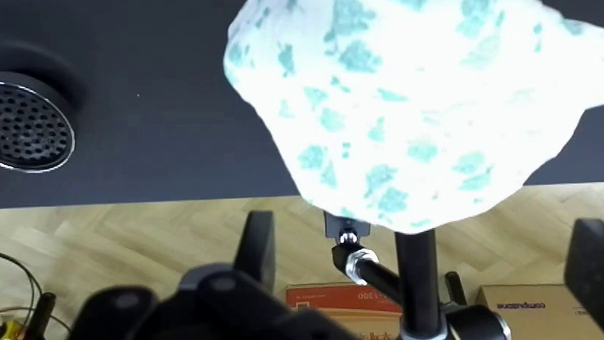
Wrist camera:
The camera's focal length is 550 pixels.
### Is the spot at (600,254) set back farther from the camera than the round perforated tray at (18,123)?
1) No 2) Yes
1

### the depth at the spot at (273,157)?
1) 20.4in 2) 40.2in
1

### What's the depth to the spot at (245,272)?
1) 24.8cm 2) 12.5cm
2

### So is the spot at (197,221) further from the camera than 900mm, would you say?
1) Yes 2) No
1

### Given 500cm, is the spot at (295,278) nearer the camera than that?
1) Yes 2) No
1

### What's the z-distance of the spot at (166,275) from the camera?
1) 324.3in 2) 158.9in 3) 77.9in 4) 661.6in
3

